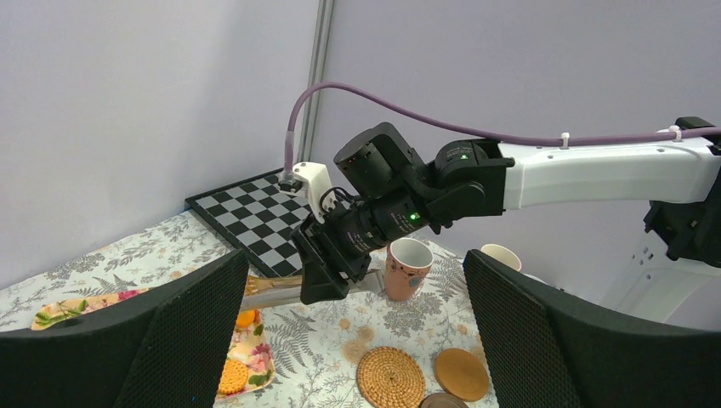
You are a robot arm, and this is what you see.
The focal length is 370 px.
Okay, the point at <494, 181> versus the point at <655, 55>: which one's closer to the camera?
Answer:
The point at <494, 181>
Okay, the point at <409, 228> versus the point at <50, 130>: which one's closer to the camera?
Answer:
The point at <409, 228>
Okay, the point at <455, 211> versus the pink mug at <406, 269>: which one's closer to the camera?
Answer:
The point at <455, 211>
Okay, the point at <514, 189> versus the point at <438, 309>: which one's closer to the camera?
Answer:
The point at <514, 189>
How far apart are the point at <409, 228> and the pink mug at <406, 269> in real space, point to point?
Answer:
Approx. 25.2 cm
